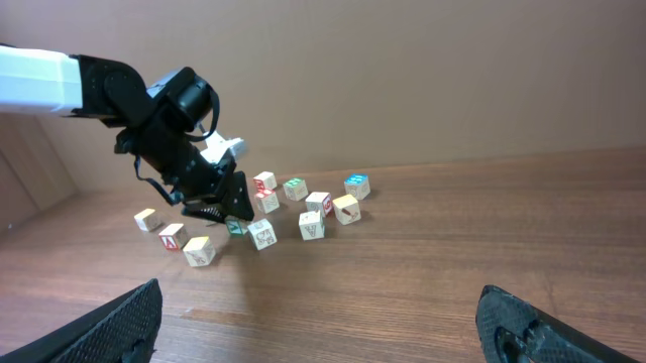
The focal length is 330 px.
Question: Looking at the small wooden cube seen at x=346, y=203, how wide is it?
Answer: 1.4 inches

